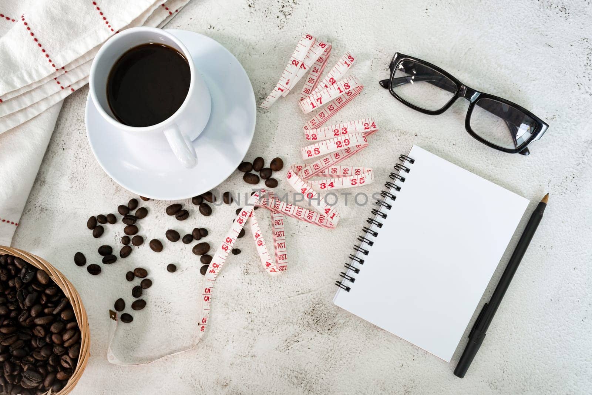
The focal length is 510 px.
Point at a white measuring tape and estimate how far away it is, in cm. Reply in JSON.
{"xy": [299, 173], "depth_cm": 43.2}
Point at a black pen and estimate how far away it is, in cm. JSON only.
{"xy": [498, 291], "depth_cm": 42.1}
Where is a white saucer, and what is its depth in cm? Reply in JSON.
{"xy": [208, 146], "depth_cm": 38.7}
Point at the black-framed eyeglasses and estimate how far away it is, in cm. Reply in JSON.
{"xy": [482, 105], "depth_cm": 42.8}
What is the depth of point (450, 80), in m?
0.423
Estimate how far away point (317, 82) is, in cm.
43.4
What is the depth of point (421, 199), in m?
0.418
